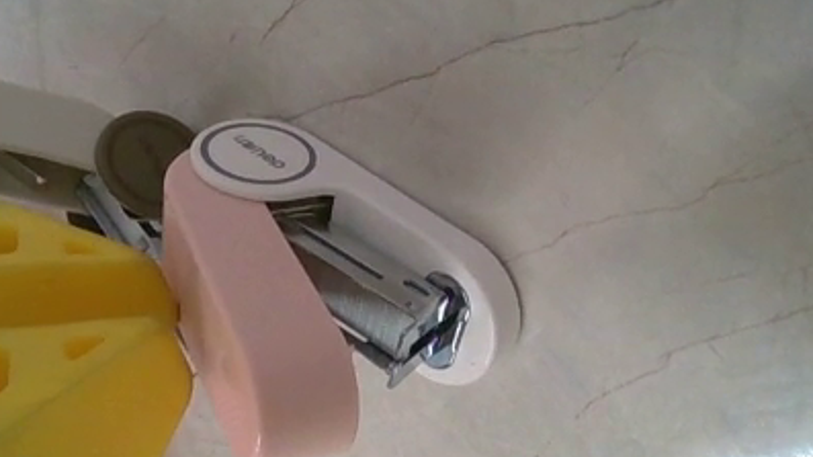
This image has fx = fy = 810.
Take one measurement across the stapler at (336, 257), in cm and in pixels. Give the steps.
Physical size ≈ 4.5 cm
Edges: (192, 332), (429, 210)
Apparent size = sqrt((429 - 192)^2 + (332 - 210)^2) = 267 px
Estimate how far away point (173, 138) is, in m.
0.176
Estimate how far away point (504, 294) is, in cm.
13.5
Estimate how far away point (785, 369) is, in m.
0.108
